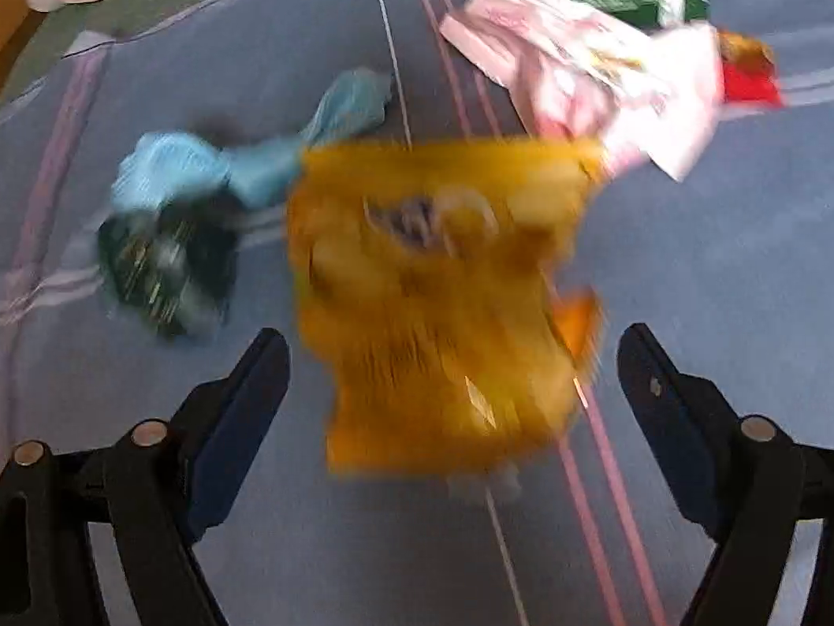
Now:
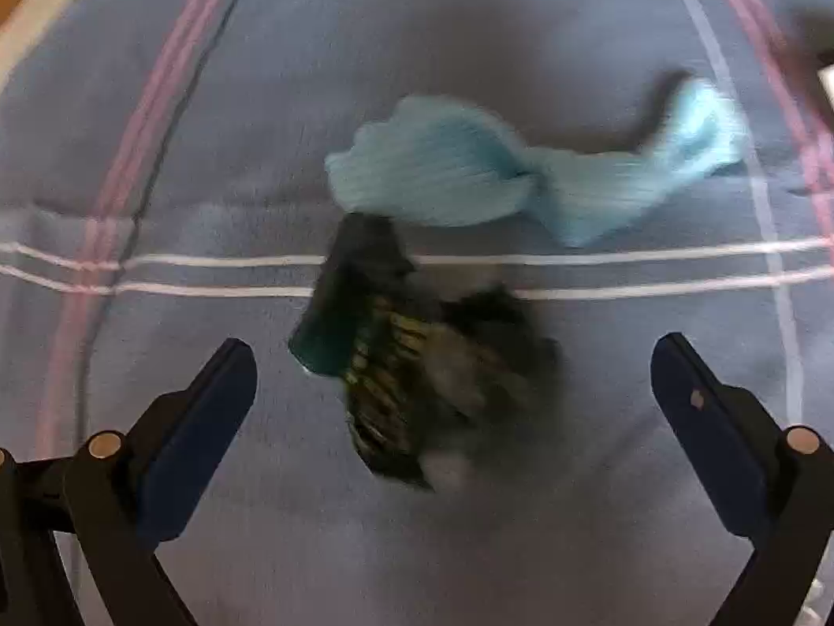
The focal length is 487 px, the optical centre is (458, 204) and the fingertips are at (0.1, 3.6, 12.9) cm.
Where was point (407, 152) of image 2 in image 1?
[149, 171]
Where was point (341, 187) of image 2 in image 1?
[118, 200]
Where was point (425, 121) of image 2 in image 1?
[152, 150]
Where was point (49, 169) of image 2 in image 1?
out of view
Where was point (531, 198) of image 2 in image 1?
[227, 181]
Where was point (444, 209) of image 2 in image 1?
[176, 199]
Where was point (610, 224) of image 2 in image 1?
[278, 185]
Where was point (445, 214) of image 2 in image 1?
[177, 202]
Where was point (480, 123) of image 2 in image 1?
[181, 143]
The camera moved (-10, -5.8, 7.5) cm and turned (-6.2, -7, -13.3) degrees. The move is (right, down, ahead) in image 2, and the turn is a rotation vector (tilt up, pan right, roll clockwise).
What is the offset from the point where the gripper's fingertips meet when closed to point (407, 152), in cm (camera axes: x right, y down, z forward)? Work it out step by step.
Match in image 1: (149, 171)
Lens distortion: too large to triangulate
Depth ≈ 14.1 cm
Right of the camera = (x - centre x) * depth / focal length = (407 - 458) * 14.1 / 487 = -1.5 cm
Down from the camera = (y - centre y) * depth / focal length = (152 - 204) * 14.1 / 487 = -1.5 cm
Offset = (right, down, depth) - fingertips = (-1.5, -1.5, 14.1) - (0.1, 3.6, 12.9) = (-1.6, -5.1, 1.2) cm
Would closing now pinch that exact spot? no
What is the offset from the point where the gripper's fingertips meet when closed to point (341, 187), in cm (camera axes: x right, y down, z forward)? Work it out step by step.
Match in image 1: (118, 200)
Lens distortion: too large to triangulate
Depth ≈ 14.0 cm
Right of the camera = (x - centre x) * depth / focal length = (341 - 458) * 14.0 / 487 = -3.4 cm
Down from the camera = (y - centre y) * depth / focal length = (187 - 204) * 14.0 / 487 = -0.5 cm
Offset = (right, down, depth) - fingertips = (-3.4, -0.5, 14.0) - (0.1, 3.6, 12.9) = (-3.5, -4.1, 1.1) cm
Would closing now pinch that exact spot? no
